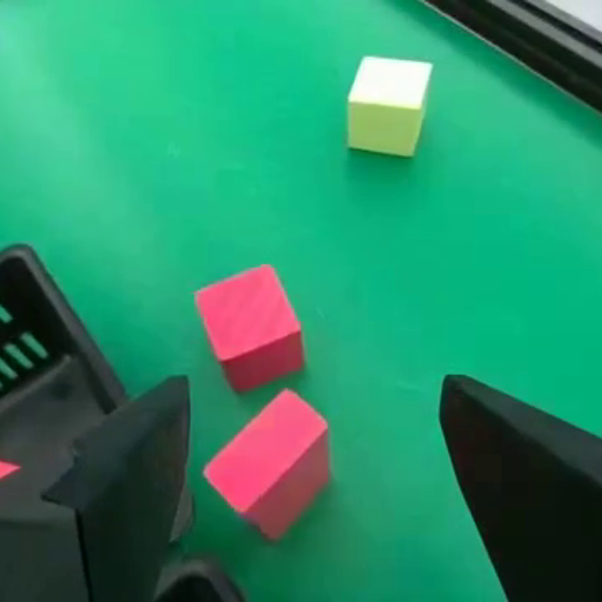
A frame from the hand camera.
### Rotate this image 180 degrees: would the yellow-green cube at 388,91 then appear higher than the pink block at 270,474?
No

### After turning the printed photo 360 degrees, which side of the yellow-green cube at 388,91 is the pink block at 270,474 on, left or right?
Left

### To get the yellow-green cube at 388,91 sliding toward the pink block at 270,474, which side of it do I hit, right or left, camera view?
Right

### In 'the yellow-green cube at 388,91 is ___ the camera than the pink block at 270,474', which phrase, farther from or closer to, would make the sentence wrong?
Closer to

